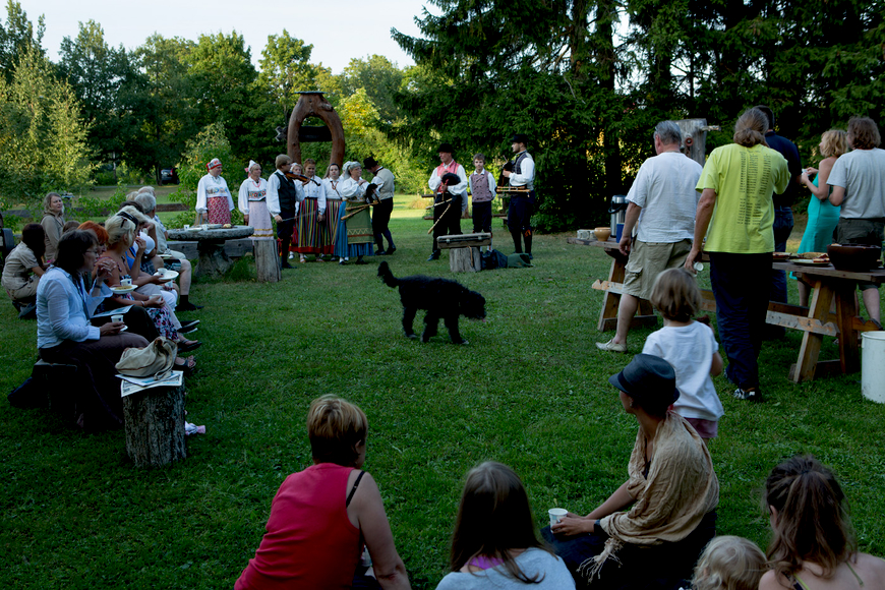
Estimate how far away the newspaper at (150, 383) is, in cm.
380.1
